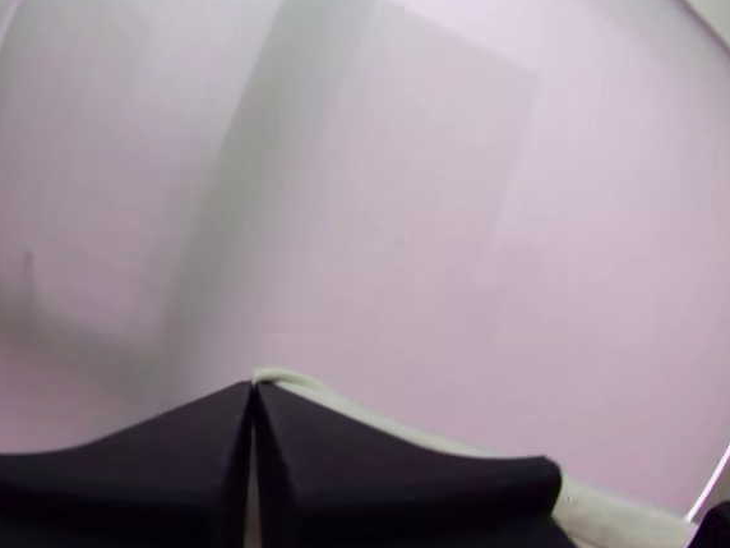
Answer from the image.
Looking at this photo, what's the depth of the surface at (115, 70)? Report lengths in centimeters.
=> It's roughly 54.1 centimeters from the lens.
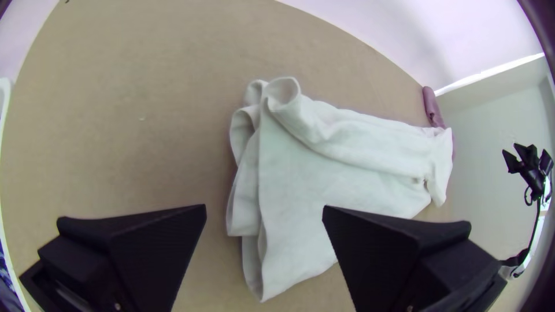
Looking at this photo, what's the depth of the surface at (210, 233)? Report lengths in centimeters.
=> It's roughly 15.0 centimeters from the lens.
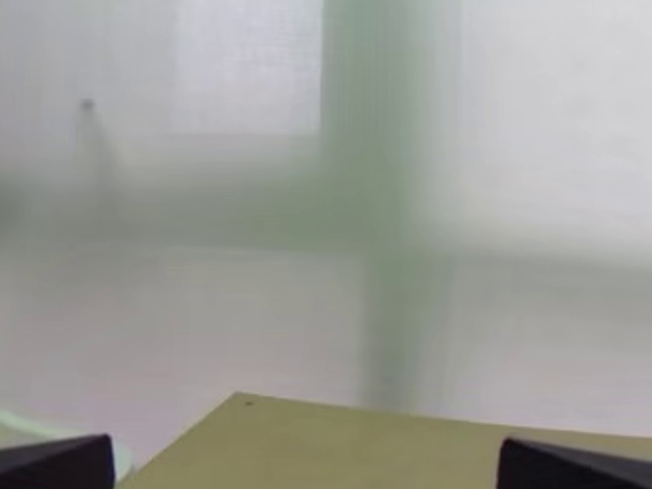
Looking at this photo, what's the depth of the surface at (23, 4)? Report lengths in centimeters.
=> It's roughly 66.4 centimeters from the lens.
